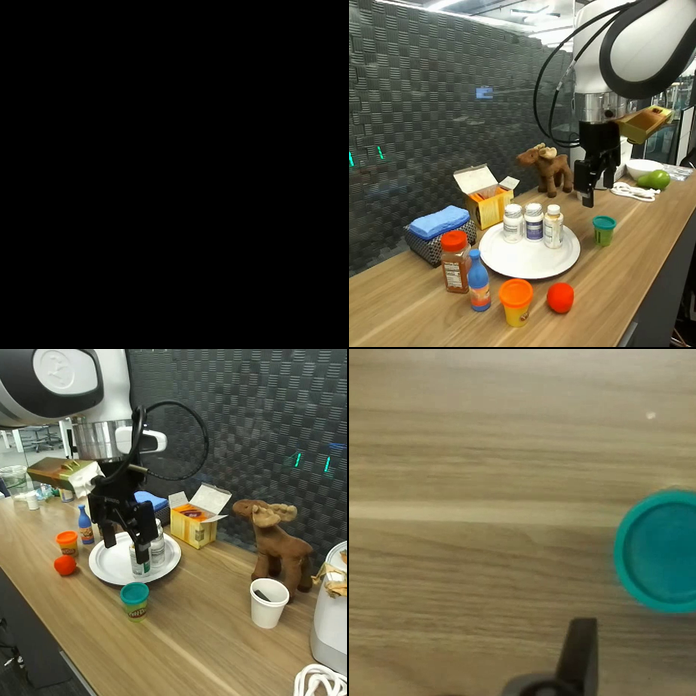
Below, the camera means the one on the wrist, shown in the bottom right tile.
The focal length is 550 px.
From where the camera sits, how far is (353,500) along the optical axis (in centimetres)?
31.7

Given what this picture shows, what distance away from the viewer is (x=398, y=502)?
309 millimetres

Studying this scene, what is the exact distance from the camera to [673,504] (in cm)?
21.4

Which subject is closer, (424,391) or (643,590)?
(643,590)

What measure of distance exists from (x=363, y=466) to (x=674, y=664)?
19.2cm

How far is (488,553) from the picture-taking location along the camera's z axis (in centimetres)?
30.1

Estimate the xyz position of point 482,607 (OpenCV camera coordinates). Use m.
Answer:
(-0.021, 0.047, 0.310)

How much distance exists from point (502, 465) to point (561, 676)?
177mm

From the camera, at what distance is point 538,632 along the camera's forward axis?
303mm

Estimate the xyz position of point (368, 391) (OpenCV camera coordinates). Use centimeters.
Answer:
(-7.3, -6.4, 30.0)

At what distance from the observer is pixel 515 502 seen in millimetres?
290

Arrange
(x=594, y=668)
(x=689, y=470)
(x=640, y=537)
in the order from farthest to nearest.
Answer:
(x=689, y=470) → (x=640, y=537) → (x=594, y=668)

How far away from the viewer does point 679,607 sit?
0.218m

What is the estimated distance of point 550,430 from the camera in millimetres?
276

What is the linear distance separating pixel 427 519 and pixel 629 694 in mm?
143

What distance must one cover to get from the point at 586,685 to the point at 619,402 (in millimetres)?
169

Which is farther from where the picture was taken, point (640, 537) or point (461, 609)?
point (461, 609)

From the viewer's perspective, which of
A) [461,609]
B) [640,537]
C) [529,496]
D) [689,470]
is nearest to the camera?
[640,537]

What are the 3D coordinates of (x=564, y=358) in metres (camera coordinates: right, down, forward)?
(0.020, -0.076, 0.266)

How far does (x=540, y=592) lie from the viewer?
297 millimetres

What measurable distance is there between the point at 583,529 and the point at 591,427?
2.00 inches

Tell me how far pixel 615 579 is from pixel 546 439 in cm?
7.9

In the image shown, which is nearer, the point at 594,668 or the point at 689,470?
the point at 594,668
